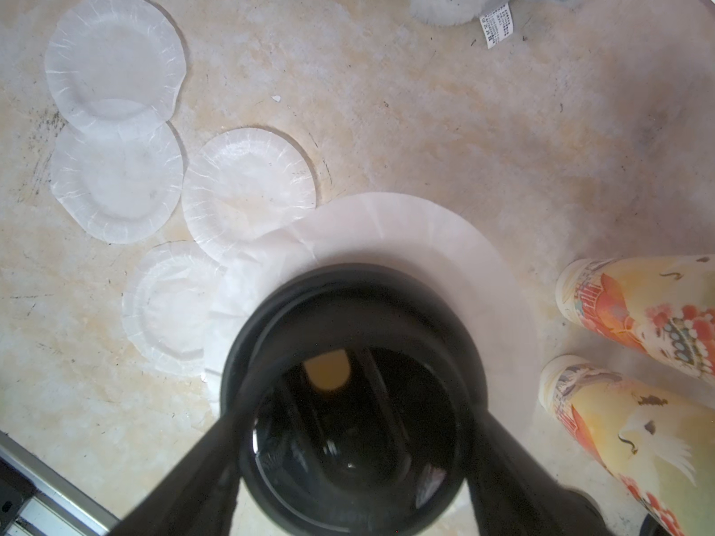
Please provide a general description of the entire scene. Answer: The view looks down on a mottled beige surface where several thin white discs with crimped edges lie beside a larger white disc. A round, glossy black object is in the lower centre, between dark arms. Two colourfully illustrated cylindrical items are on the right, and part of a fuzzy grey item with a printed tag is visible at the top.
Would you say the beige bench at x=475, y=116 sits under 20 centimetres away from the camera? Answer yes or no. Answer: no
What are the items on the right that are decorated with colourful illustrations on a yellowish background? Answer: Two printed cylindrical containers
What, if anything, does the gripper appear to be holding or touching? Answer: The gripper's dark arms appear to be touching a round, glossy black object.
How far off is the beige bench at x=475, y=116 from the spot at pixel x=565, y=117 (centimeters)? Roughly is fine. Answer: 9
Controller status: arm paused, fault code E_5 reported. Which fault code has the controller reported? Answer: E_5
